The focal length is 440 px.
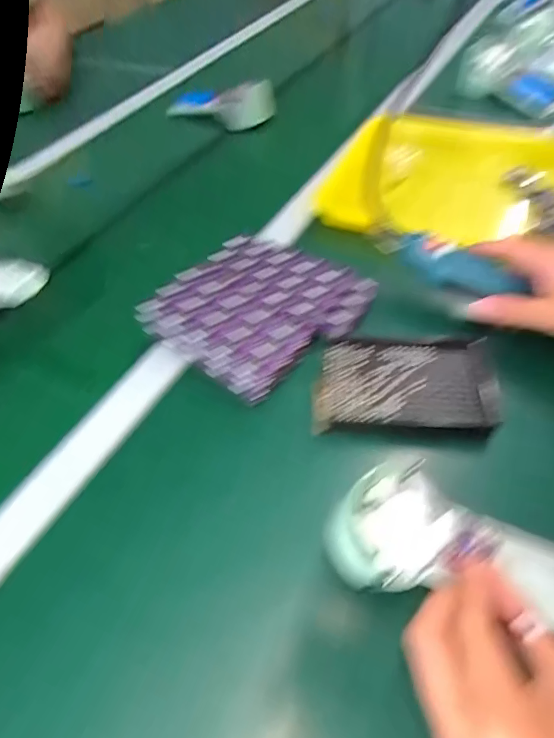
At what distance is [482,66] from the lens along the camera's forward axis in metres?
0.685

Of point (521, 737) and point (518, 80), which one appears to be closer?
point (521, 737)

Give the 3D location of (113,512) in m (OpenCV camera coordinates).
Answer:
(-0.233, 0.205, 0.629)

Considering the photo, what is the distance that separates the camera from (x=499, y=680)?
19.7cm

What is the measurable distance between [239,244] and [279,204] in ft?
2.110

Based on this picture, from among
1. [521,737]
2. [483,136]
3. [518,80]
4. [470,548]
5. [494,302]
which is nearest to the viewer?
[521,737]

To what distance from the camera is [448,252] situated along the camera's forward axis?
0.404 m

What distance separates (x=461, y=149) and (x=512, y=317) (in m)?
0.360

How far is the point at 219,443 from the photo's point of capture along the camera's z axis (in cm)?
65.8

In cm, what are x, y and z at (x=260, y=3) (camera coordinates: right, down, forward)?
(-3.7, -83.4, 100.5)

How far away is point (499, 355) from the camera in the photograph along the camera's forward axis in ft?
1.260

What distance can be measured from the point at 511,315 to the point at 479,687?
282mm

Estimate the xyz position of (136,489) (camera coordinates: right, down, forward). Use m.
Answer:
(-0.204, 0.175, 0.641)

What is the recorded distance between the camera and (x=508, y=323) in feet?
1.242

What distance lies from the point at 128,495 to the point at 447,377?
479mm

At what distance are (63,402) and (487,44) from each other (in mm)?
778

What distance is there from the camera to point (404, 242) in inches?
16.64

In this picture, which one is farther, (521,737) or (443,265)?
(443,265)

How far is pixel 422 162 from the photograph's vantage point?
0.633 meters

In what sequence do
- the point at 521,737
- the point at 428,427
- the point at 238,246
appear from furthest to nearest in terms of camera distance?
the point at 238,246 > the point at 428,427 > the point at 521,737

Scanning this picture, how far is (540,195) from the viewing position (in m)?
0.525

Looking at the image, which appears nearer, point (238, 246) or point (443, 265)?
point (443, 265)

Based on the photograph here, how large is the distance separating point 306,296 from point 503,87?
621mm
